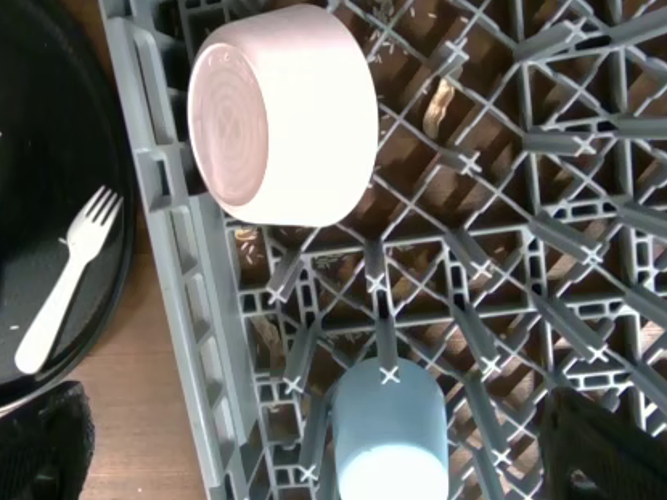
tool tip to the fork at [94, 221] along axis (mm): 263
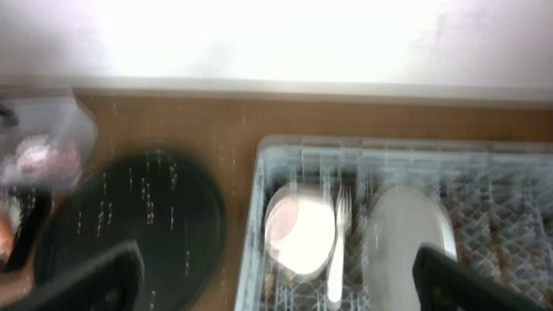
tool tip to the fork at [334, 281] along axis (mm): 238
